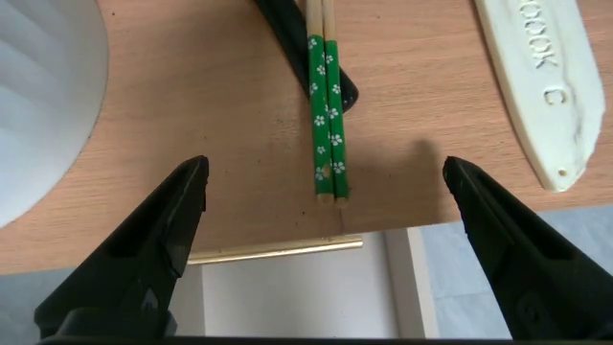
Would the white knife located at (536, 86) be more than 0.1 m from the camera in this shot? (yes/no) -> yes
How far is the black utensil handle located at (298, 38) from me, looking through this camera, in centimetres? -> 15.4 cm
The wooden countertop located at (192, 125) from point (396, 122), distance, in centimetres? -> 9.9 cm
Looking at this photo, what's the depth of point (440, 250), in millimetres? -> 865 mm
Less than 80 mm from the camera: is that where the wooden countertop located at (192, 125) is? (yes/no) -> no
